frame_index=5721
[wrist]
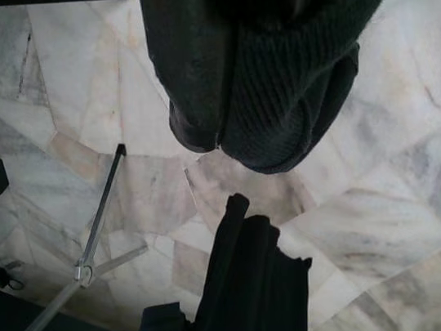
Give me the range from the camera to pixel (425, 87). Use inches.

Approx. 26.0 in.

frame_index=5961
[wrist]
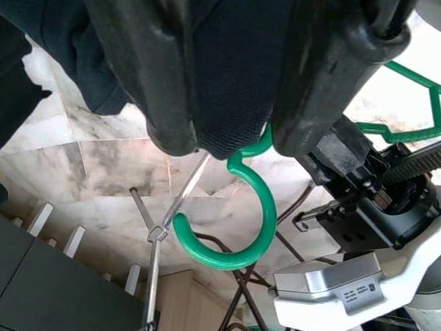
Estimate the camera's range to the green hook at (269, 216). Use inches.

Approx. 4.8 in.

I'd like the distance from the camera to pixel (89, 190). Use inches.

Approx. 50.8 in.

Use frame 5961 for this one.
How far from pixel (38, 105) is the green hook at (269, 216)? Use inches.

Approx. 43.6 in.

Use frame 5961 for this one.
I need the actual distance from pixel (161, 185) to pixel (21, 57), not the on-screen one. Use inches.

Approx. 23.9 in.

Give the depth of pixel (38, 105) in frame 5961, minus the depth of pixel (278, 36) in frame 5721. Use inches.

37.6 in.

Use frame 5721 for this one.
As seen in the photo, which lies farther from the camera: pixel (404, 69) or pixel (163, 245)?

Pixel (163, 245).

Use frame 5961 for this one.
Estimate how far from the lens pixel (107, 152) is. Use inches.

Approx. 44.9 in.

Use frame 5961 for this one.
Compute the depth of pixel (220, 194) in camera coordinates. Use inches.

Approx. 49.5 in.

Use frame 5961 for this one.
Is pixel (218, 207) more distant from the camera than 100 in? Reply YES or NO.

NO.

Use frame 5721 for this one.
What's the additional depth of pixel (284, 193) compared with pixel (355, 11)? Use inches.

Approx. 31.3 in.

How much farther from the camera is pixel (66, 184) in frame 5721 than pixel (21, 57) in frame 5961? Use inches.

9.0 in.

